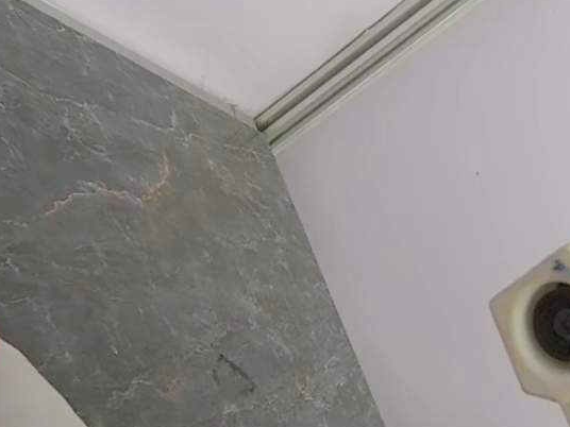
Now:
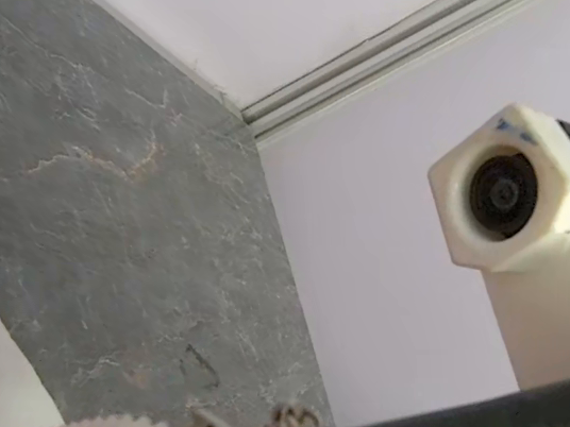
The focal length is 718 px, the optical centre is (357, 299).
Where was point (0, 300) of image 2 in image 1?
[29, 338]
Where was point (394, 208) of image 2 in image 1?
[413, 192]
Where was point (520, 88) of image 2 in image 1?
[524, 53]
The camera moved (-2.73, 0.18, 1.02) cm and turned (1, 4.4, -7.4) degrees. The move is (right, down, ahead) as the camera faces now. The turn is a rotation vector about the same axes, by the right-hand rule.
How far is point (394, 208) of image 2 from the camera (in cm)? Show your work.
Match in image 1: (413, 192)
Lens distortion: small, but non-square pixels can throw off triangulation
Depth: about 80.2 cm
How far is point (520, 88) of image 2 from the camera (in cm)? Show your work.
Match in image 1: (524, 53)
Lens distortion: small, but non-square pixels can throw off triangulation
Depth: about 77.5 cm
